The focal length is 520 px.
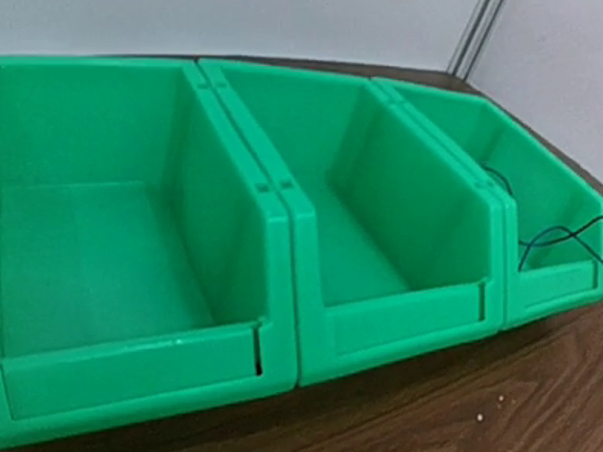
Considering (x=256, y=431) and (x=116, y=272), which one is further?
(x=116, y=272)

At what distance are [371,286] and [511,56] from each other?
585 millimetres

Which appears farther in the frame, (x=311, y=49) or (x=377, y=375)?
(x=311, y=49)

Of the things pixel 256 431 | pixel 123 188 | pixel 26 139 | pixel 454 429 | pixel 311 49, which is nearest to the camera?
pixel 256 431

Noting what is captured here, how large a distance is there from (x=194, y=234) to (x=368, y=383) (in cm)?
11.2

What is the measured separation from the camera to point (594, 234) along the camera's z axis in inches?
12.11

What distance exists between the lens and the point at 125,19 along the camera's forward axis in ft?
1.534

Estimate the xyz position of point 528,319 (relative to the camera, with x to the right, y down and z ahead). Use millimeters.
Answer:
(124, 51, 261)

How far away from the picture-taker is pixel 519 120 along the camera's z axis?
68.8cm

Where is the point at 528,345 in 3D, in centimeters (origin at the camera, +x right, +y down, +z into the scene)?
(13.8, 7.3, 28.9)

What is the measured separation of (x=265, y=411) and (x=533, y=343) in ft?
0.588

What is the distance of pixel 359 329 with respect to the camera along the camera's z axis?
205 mm

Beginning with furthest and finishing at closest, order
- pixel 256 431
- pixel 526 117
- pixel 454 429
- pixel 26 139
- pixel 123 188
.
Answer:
pixel 526 117
pixel 123 188
pixel 26 139
pixel 454 429
pixel 256 431

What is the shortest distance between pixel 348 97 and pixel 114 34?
0.925 feet

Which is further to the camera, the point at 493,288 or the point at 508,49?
the point at 508,49

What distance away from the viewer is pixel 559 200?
1.092 feet

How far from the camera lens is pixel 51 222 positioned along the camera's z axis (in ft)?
0.845

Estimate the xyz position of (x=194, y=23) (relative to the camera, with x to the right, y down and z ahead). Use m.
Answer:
(-0.116, -0.213, 0.513)

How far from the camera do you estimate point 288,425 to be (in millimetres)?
207

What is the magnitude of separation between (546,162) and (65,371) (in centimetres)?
32.8

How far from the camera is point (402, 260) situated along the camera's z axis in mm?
301

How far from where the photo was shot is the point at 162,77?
0.877 ft

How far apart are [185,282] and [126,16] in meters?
0.338
